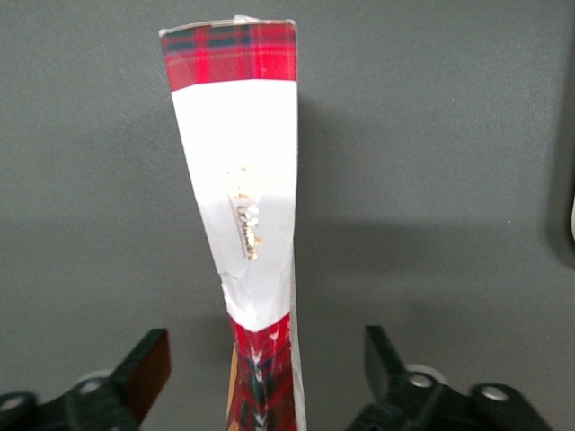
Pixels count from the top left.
[request] Is distance camera to the box near 238,152 smaller than 2.4 inches? True or false?
[reply] False.
[request] Camera-to-point at 474,329 range (inches)? Number only.
[reply] 8.8
